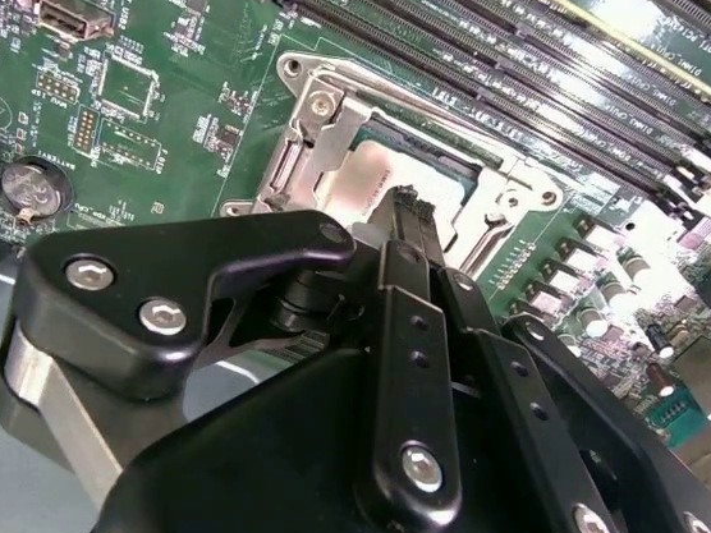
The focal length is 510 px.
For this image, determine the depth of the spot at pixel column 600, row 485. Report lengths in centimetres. Depth: 9.6 cm.
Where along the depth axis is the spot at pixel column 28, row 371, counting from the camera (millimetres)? Its depth is about 77 mm.
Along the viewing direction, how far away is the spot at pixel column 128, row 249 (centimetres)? 8.3 cm from the camera.
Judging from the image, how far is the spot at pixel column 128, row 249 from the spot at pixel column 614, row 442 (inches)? I get 3.8 in.
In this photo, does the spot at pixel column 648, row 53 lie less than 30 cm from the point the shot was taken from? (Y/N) Y
